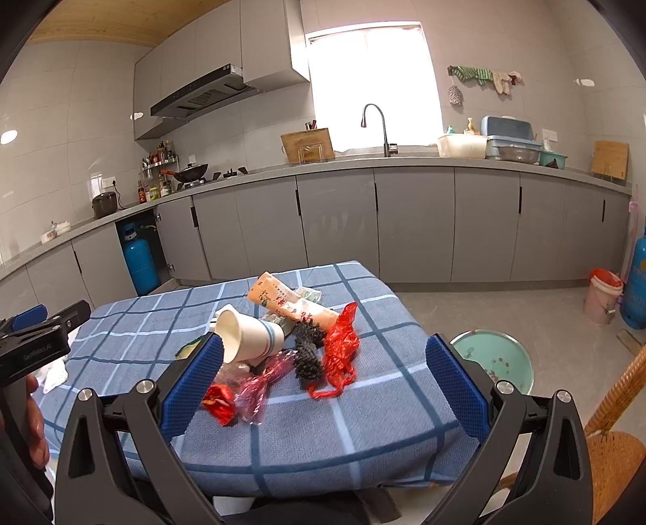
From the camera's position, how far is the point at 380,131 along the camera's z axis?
1578 mm

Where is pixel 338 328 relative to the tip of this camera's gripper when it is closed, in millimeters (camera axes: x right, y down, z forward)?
(21, 61, 249)

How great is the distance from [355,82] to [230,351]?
6.258 feet

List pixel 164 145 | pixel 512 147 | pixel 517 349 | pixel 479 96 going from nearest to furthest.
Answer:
pixel 517 349 < pixel 512 147 < pixel 479 96 < pixel 164 145

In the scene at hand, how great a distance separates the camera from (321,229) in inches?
55.28

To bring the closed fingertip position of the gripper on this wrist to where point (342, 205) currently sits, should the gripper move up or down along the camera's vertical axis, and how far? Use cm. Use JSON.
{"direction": "up", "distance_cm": 36.1}

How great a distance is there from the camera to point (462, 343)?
47.7cm

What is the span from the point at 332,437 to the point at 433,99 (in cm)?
195.8

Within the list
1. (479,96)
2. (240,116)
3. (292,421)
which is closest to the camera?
(292,421)

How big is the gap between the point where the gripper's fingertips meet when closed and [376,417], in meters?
0.199

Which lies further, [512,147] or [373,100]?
[373,100]

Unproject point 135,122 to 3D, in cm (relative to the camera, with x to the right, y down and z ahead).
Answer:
(-191.3, -145.6, 165.6)

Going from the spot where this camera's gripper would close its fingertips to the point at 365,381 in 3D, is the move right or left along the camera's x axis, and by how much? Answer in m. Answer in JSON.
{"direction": "right", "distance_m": 0.055}

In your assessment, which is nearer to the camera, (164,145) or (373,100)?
(373,100)

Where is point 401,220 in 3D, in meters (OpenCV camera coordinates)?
(0.409, -0.240, 1.264)

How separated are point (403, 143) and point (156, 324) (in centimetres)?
178.1

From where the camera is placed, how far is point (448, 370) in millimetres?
86

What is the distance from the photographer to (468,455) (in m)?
0.194

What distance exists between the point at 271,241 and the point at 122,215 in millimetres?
1166

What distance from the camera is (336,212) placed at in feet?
4.397

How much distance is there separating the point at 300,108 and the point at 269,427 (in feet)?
6.532

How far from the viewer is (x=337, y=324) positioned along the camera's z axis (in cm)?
38.3

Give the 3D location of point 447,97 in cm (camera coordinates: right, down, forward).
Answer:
(89.3, -120.8, 132.8)

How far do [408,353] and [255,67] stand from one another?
72.88 inches

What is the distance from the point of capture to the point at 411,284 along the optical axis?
1.406m

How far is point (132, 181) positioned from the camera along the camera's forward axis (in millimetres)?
1814

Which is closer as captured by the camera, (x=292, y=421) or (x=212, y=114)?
(x=292, y=421)
